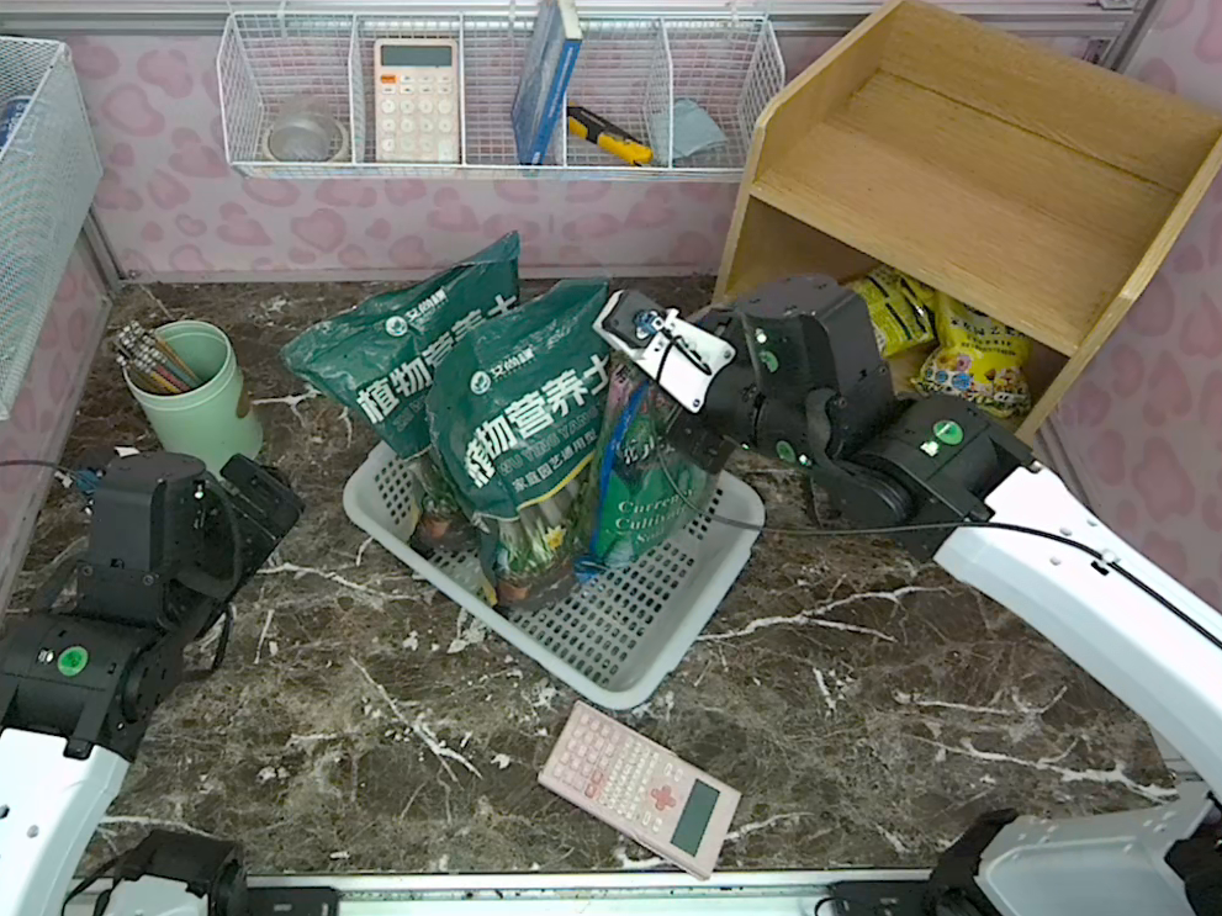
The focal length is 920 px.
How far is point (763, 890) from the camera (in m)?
0.780
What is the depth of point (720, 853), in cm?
78.2
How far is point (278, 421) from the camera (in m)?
1.089
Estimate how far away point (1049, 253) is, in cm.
80.4
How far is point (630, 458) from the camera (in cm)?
74.9
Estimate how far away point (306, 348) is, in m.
0.800
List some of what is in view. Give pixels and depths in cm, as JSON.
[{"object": "pink calculator", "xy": [649, 792], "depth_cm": 80.9}, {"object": "blue book", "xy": [548, 70], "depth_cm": 88.1}, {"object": "clear glass bowl", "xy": [287, 139], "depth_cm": 98.4}, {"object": "yellow utility knife", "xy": [611, 137], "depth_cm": 98.6}, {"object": "white orange calculator", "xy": [416, 79], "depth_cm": 95.5}]
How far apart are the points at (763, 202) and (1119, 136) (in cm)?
32.7
